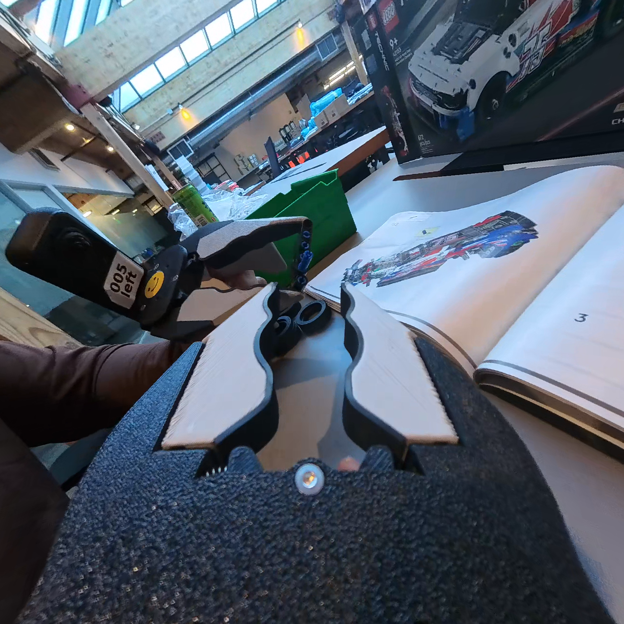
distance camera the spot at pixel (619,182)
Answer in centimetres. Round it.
19 centimetres or so.
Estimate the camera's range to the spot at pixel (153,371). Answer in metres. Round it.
Roughly 0.32 metres from the viewpoint.
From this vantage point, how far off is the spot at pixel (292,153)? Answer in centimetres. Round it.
Its depth is about 384 centimetres.
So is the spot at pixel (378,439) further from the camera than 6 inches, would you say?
no
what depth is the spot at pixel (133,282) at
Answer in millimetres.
Depth: 226 millimetres.
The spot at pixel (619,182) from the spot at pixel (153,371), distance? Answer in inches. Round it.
approx 18 inches
